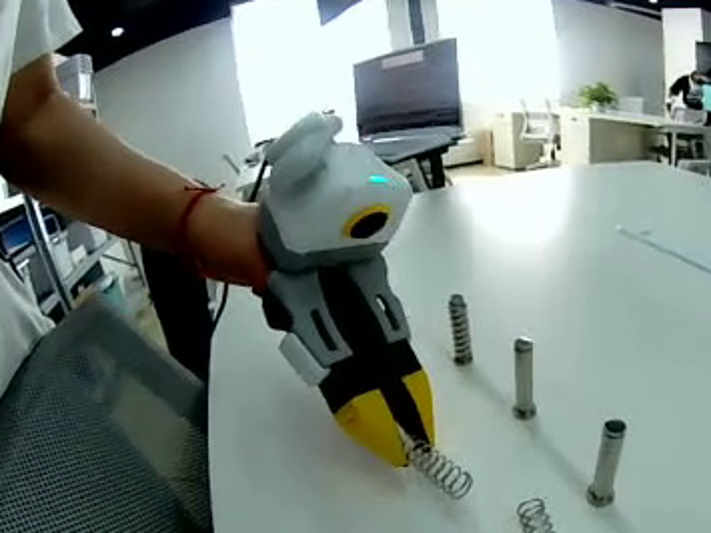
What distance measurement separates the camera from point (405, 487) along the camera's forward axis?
227 mm

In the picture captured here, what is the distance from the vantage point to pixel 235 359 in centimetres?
42.8

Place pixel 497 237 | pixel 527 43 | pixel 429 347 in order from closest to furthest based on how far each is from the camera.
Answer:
pixel 429 347 → pixel 497 237 → pixel 527 43

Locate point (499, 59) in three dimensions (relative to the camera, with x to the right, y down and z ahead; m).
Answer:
(1.401, -2.424, 4.188)

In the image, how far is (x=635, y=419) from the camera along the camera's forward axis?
22.1 centimetres

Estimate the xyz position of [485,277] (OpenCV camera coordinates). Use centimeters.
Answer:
(14.5, 1.0, 46.1)

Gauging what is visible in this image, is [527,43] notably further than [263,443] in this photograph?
Yes

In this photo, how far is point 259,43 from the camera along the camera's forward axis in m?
3.722

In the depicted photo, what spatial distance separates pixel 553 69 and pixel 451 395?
201.86 inches

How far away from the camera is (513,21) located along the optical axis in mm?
4043

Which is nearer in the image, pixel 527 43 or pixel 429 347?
pixel 429 347

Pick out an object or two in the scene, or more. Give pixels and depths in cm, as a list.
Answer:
- pins (521, 377): 24.3 cm

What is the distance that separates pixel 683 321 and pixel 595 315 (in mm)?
88

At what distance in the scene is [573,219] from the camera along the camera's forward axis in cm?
60.1

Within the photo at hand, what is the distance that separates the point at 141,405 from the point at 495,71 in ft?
15.870

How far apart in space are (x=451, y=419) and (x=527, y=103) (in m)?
4.815

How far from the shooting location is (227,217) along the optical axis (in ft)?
0.912

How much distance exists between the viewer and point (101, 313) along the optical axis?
13.53 inches
